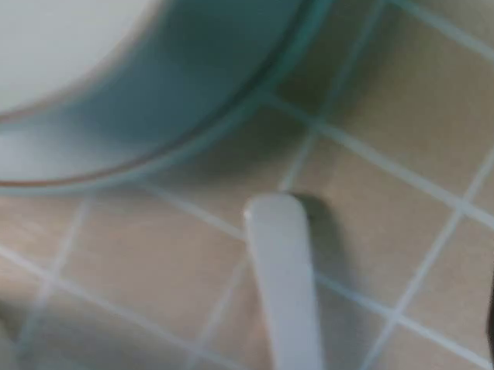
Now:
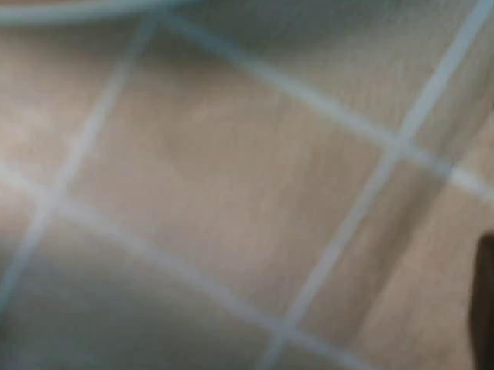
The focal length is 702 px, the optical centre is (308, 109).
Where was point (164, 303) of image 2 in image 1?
[122, 334]
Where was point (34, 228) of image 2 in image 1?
[42, 295]
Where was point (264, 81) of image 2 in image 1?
[176, 206]
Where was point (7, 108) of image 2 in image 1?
[19, 223]
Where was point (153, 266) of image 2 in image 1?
[115, 313]
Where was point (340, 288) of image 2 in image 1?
[229, 323]
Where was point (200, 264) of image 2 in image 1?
[143, 312]
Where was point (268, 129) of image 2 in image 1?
[180, 234]
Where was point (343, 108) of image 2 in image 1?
[225, 221]
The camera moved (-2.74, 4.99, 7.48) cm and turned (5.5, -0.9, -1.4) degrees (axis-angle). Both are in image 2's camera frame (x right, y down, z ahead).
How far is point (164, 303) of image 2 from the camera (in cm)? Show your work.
Same point in image 1: (122, 334)
Lens distortion: small
Without the rotation = (122, 334) rotated by (-5.5, 0.9, 1.4) degrees = (121, 405)
Shift in y = 405 - 303 = 102 px
Pixels from centre = 405 - 109 = 296 px
Depth = (focal length * move down - pixels from centre * move ahead) / shift = (702 * 4.99 - 296 * 7.48) / 102 = (3502.98 - 2214.08) / 102 = 1288.9 / 102 = 12.6 cm
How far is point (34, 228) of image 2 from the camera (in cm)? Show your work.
Same point in image 1: (42, 295)
Lens distortion: small
Without the rotation = (42, 295) rotated by (-5.5, 0.9, 1.4) degrees = (41, 361)
Shift in y = 361 - 228 = 133 px
Pixels from centre = 361 - 109 = 252 px
Depth = (focal length * move down - pixels from centre * move ahead) / shift = (702 * 4.99 - 252 * 7.48) / 133 = (3502.98 - 1884.96) / 133 = 1618.02 / 133 = 12.2 cm
